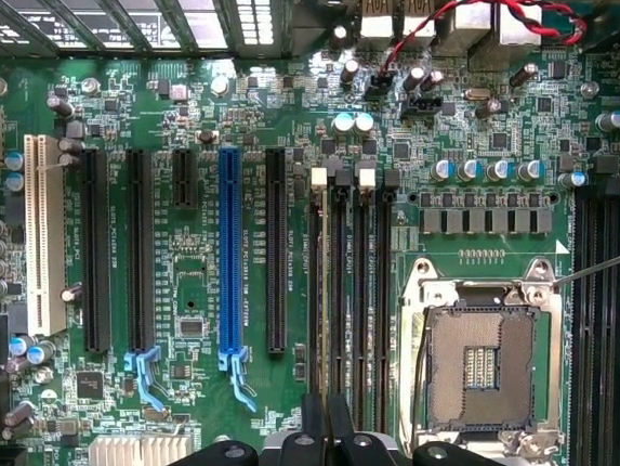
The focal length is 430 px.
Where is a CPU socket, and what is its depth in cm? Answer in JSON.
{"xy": [483, 366], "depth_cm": 19.9}
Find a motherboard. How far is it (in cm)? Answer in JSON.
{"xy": [196, 123], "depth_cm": 19.5}
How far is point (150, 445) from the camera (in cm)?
19.4
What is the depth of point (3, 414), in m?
0.192
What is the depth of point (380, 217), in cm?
19.5
